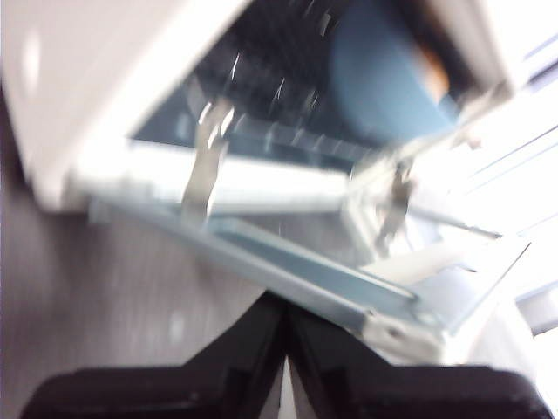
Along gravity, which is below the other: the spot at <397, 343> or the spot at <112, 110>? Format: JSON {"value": "spot at <112, 110>"}
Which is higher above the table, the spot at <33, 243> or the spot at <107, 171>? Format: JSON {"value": "spot at <107, 171>"}
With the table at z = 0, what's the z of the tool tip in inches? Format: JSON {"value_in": 5.0}
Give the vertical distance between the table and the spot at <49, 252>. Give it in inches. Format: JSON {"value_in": 0.0}
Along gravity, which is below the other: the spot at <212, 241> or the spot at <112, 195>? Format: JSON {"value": "spot at <112, 195>"}
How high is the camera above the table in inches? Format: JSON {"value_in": 8.0}
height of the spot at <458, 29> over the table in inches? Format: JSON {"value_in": 8.2}
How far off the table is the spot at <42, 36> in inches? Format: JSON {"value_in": 3.2}
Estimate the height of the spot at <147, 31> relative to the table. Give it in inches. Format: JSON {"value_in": 5.3}
